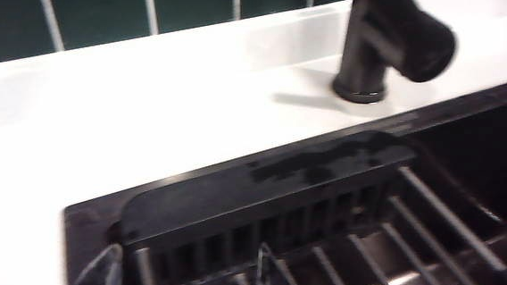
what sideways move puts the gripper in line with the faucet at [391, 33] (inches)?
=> right: 4.6 inches
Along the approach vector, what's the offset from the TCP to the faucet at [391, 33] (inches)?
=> approx. 7.7 inches
